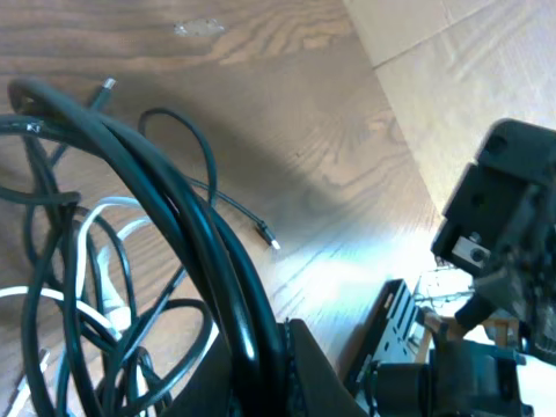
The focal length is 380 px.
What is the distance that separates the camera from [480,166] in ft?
0.533

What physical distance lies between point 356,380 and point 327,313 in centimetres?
7.9

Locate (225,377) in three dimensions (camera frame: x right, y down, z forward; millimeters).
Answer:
(-9, 29, 64)

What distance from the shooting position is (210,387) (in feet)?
0.199

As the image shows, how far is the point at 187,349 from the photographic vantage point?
0.967 feet

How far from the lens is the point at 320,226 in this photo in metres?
0.495

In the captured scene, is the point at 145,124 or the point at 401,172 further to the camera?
the point at 401,172

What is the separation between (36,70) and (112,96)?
0.058m

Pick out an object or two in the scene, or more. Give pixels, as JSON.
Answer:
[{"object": "white cord", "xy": [107, 203]}]

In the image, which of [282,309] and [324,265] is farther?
[324,265]

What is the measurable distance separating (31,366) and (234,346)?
189mm

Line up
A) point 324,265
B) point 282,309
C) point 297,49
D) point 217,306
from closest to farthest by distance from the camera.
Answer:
point 217,306 → point 282,309 → point 324,265 → point 297,49

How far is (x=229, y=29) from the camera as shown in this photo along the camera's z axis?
0.466m

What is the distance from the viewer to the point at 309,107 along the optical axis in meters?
0.567

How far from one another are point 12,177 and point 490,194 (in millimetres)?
271

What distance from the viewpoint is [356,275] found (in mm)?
529

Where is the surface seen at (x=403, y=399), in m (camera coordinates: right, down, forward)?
(0.130, 0.197, 0.388)

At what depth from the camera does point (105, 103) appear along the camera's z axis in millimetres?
302
